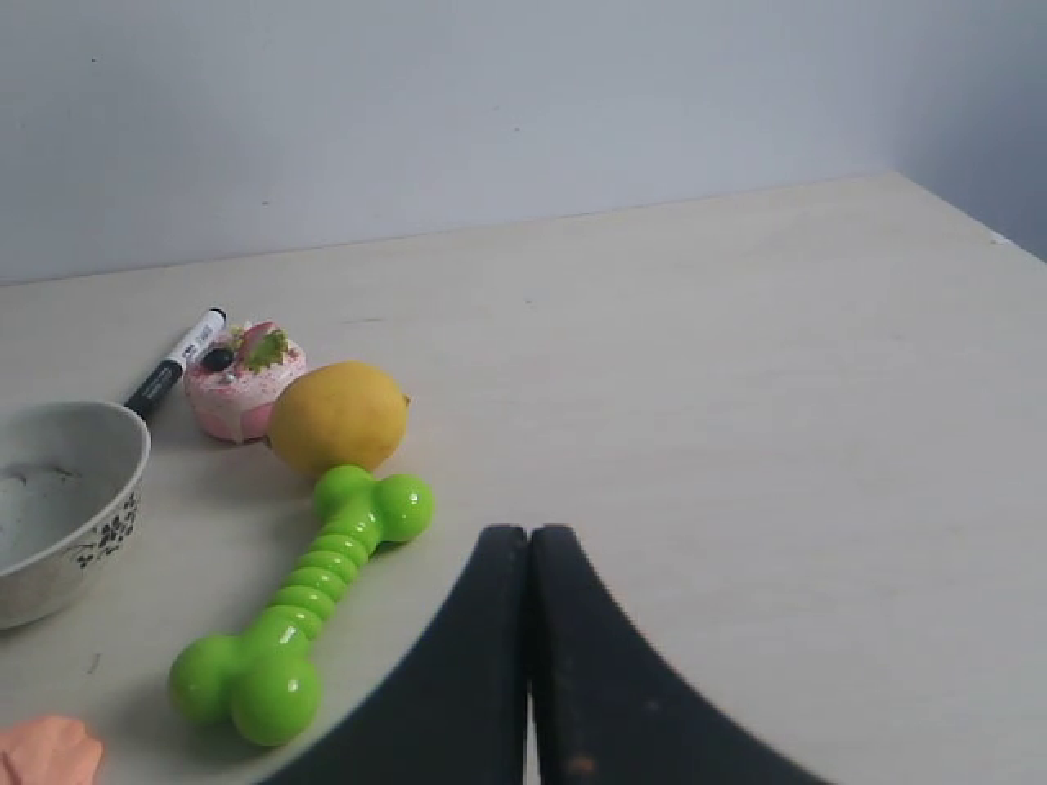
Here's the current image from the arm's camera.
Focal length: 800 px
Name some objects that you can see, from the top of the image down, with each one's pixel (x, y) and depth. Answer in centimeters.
- pink toy cake: [231, 391], 43.4 cm
- green bone toy: [262, 679], 28.7 cm

